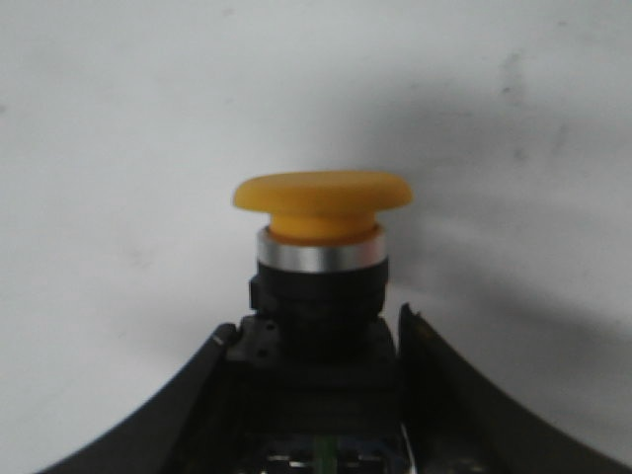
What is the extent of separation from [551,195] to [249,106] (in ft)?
0.318

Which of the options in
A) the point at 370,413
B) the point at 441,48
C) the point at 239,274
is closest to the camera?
the point at 370,413

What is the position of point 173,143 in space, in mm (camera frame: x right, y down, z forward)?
(-46, -27, 162)

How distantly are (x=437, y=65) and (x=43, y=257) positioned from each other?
0.490 ft

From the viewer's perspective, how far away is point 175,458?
65mm

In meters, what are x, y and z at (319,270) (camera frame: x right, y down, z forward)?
(0.001, 0.009, 0.094)

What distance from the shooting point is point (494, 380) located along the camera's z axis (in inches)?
6.29

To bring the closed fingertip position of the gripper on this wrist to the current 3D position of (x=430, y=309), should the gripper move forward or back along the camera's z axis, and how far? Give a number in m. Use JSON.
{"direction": "forward", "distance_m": 0.042}

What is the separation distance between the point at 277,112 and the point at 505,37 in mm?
70

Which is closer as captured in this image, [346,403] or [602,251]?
[346,403]

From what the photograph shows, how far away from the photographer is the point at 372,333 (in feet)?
0.343

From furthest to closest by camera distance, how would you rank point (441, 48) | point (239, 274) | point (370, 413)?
point (239, 274) → point (441, 48) → point (370, 413)

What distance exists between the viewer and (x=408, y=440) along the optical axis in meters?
0.083

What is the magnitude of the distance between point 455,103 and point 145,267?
11.6 cm

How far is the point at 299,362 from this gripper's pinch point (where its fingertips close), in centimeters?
2.3

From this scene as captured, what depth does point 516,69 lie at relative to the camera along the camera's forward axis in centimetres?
14.3

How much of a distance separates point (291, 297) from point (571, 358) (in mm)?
108

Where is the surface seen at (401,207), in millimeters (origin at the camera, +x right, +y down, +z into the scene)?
(28, -6, 154)

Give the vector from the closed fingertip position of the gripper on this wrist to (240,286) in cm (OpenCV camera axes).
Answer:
(-2.8, -1.1, 5.0)

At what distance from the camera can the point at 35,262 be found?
0.580 ft

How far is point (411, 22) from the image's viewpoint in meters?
0.145

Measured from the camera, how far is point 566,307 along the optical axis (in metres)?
0.152

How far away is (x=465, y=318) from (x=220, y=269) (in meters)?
0.083

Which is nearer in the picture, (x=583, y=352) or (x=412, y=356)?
(x=412, y=356)

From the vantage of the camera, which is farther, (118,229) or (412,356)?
(118,229)

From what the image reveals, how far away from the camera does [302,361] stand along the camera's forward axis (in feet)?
0.312

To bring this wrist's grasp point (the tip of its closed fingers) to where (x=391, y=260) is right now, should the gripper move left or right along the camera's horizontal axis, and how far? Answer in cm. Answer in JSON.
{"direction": "right", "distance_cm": 2.2}
